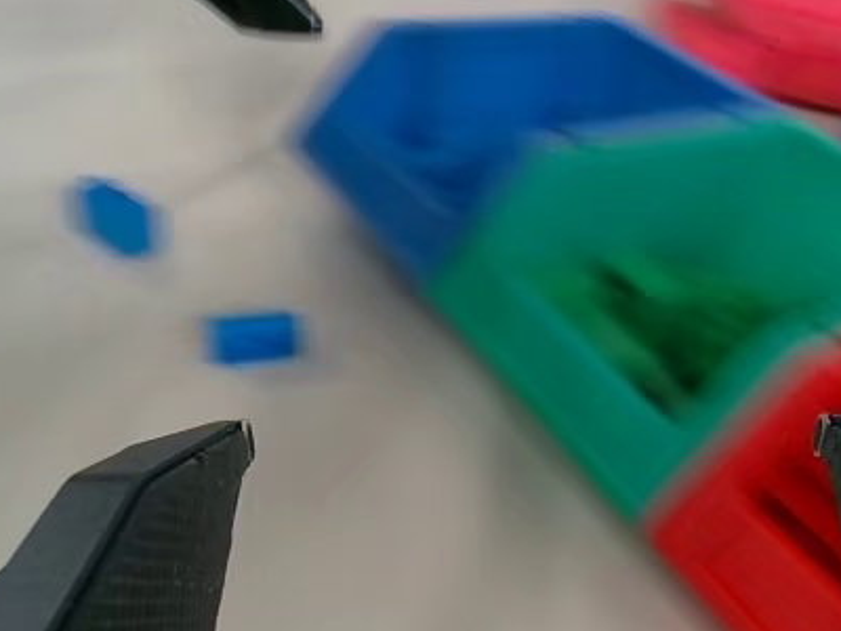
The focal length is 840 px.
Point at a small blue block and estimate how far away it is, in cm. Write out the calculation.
Position in the image: (265, 335)
Edges: (210, 342), (302, 333)
Span in the image = sqrt((302 - 210)^2 + (342 - 333)^2) = 92 px
Physical span ≈ 3.2 cm
Distance from the camera = focal length * physical span / span in the image = 840 * 3.2 / 92 = 29.2 cm
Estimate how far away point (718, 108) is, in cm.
36.9
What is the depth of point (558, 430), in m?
0.268
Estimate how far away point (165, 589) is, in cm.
7.4
